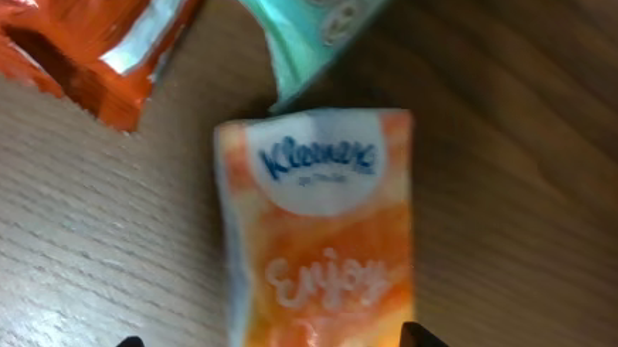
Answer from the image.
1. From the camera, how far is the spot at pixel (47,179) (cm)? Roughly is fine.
13 cm
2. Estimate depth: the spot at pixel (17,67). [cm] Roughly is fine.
10 cm
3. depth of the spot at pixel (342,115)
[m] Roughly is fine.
0.12 m
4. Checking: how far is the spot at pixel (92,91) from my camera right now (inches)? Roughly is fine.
5 in
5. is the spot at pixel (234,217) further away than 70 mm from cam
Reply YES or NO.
YES
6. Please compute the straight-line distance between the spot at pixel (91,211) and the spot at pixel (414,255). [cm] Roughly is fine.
11 cm
